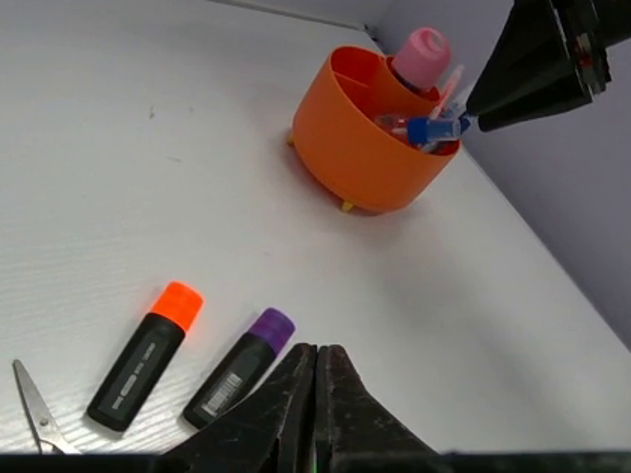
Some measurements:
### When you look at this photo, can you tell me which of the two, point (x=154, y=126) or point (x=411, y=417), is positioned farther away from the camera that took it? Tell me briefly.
Looks like point (x=154, y=126).

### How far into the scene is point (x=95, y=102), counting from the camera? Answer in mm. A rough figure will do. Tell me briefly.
The camera is 486 millimeters from point (x=95, y=102).

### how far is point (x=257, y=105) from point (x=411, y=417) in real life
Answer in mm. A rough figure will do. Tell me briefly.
Estimated: 349 millimeters.

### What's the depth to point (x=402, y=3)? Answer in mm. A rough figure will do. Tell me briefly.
943 millimeters.

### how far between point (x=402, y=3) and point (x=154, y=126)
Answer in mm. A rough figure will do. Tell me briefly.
Around 581 millimeters.

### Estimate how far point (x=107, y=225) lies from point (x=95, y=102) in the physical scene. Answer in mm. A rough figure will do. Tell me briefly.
Somewhere around 132 millimeters.

